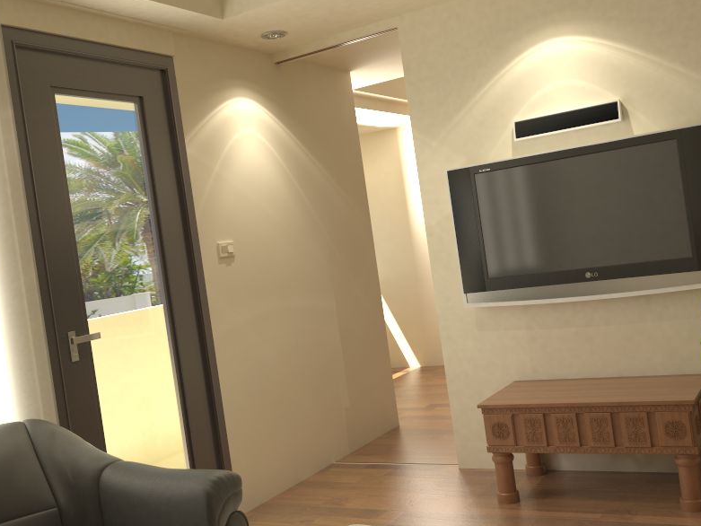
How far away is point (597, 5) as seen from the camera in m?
3.91

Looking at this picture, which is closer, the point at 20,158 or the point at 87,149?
the point at 20,158

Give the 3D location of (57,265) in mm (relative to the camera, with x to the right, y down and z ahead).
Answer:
(-1271, 9, 3534)

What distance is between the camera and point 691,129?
362 centimetres

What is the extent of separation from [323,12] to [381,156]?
13.5ft

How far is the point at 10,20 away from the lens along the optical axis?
3.41m

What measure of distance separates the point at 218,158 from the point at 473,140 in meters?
1.41

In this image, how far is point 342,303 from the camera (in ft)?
17.6

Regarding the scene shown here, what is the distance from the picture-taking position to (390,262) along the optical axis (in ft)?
27.5

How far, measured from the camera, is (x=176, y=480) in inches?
109

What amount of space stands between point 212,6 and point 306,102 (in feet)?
4.15

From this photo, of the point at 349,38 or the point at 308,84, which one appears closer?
the point at 349,38

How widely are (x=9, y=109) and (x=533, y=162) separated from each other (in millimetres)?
2444

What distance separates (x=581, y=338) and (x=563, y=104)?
122cm

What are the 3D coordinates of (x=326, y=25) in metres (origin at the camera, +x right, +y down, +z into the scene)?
(-0.14, -1.34, 4.50)

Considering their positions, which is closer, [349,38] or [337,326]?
[349,38]

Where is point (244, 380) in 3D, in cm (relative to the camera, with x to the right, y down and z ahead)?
(-58, 65, 445)

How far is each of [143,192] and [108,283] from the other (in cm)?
52

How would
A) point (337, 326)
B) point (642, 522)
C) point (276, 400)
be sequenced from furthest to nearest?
1. point (337, 326)
2. point (276, 400)
3. point (642, 522)

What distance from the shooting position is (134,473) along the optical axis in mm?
2902

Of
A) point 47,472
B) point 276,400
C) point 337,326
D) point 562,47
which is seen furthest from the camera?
point 337,326

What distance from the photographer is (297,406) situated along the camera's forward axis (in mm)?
4827

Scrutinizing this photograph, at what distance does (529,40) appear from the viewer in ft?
13.5
